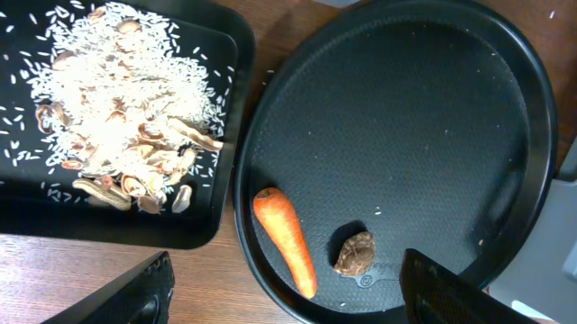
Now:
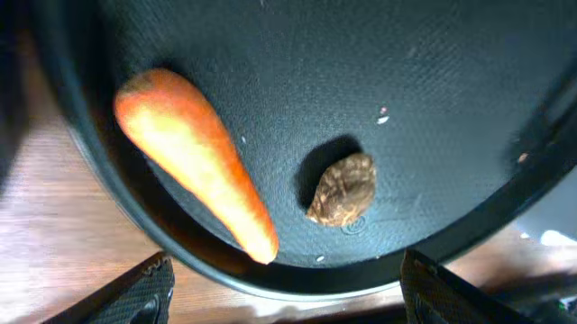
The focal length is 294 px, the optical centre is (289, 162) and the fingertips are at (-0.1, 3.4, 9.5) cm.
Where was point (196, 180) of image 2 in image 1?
[281, 239]
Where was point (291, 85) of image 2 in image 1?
[327, 194]
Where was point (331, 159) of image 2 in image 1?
[348, 235]
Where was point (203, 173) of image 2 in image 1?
[284, 235]
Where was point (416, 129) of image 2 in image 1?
[399, 219]
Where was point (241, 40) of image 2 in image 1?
[305, 174]
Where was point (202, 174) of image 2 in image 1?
[284, 236]
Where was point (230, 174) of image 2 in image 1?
[296, 237]
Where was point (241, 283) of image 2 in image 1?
[294, 313]
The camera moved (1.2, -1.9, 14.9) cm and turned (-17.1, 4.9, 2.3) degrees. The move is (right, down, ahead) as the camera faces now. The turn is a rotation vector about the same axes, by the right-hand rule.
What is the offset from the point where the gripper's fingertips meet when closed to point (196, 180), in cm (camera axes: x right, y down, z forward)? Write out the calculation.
Same point in image 1: (281, 239)
Lens distortion: small
Without the rotation = (281, 239) rotated by (17.1, -4.9, -2.3) degrees = (257, 150)
Parallax in x = 257 − 196 = 61 px
Pixels from centre = 257 − 289 = -32 px
Depth = (focal length × move right − pixels from centre × move ahead) ÷ parallax = (294 × 1.2 − (-32) × 14.9) ÷ 61 = (352.8 − (-476.8)) ÷ 61 = 829.6 ÷ 61 = 13.6 cm
Right of the camera = (x − centre x) × depth ÷ focal length = (196 − 289) × 13.6 ÷ 294 = -4.3 cm
Down from the camera = (y − centre y) × depth ÷ focal length = (180 − 162) × 13.6 ÷ 294 = 0.8 cm
From the fingertips = (right, down, depth) − fingertips = (-4.3, 0.8, 13.6) − (-0.1, 3.4, 9.5) = (-4.2, -2.6, 4.1) cm
Between the fingers? no
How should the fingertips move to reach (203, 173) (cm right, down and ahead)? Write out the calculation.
Same point in image 1: (284, 235)
Lens distortion: small
Without the rotation = (284, 235) rotated by (17.1, -4.9, -2.3) degrees = (260, 147)
Parallax in x = 260 − 203 = 57 px
Pixels from centre = 260 − 289 = -29 px
Depth = (focal length × move right − pixels from centre × move ahead) ÷ parallax = (294 × 1.2 − (-29) × 14.9) ÷ 57 = (352.8 − (-432.1)) ÷ 57 = 784.9 ÷ 57 = 13.8 cm
Right of the camera = (x − centre x) × depth ÷ focal length = (203 − 289) × 13.8 ÷ 294 = -4.0 cm
Down from the camera = (y − centre y) × depth ÷ focal length = (173 − 162) × 13.8 ÷ 294 = 0.5 cm
From the fingertips = (right, down, depth) − fingertips = (-4.0, 0.5, 13.8) − (-0.1, 3.4, 9.5) = (-3.9, -2.9, 4.3) cm
Between the fingers? no
